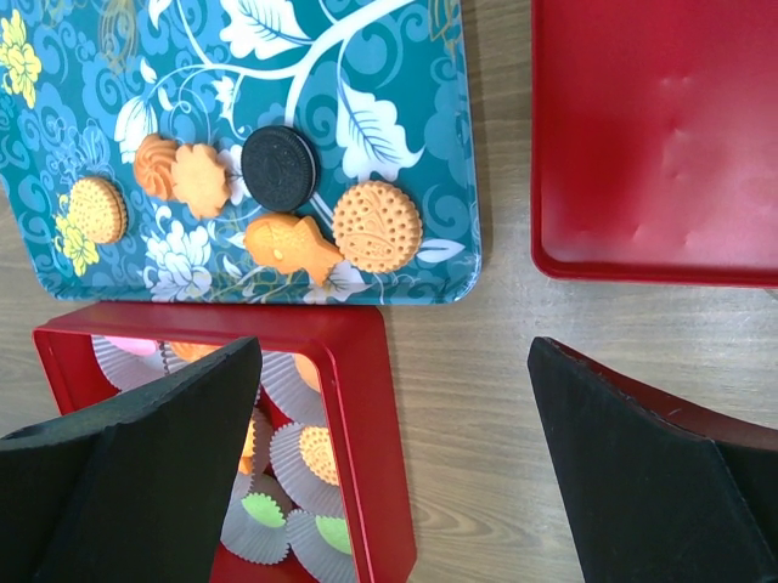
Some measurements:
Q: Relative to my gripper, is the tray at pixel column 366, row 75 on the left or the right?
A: Left.
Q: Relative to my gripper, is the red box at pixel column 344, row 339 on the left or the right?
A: Left.
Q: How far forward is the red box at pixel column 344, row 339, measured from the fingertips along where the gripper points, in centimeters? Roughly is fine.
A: Roughly 6 cm.
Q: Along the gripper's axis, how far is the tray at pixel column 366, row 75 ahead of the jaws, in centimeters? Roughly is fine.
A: Roughly 15 cm.
